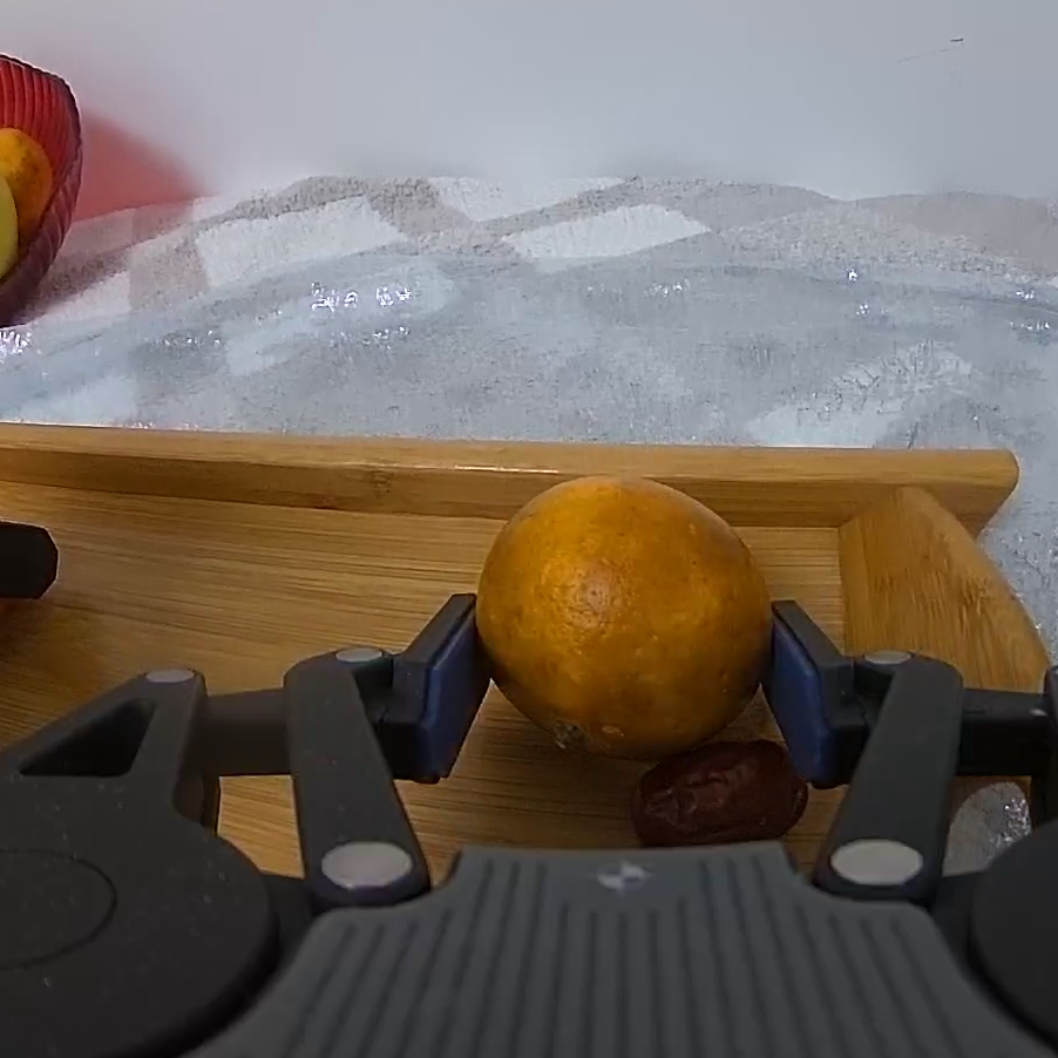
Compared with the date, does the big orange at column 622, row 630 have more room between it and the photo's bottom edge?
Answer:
Yes.
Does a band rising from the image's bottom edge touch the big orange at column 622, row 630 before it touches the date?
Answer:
No.
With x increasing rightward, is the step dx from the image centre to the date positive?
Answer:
Yes.
